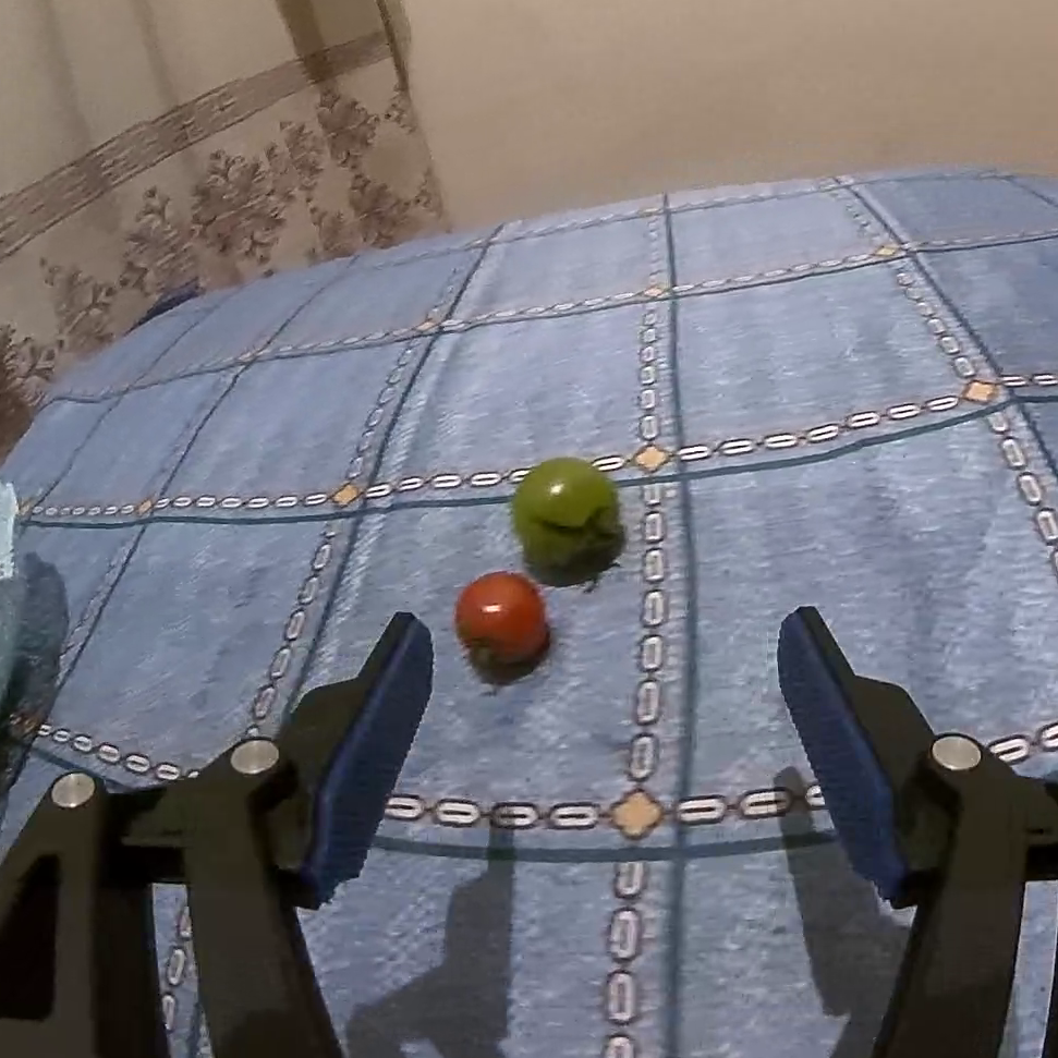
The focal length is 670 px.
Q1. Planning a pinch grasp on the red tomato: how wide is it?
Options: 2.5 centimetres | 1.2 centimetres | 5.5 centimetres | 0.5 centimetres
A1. 2.5 centimetres

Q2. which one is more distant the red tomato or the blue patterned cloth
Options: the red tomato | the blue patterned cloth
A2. the blue patterned cloth

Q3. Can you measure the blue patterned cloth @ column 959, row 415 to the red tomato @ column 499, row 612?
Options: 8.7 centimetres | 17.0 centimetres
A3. 17.0 centimetres

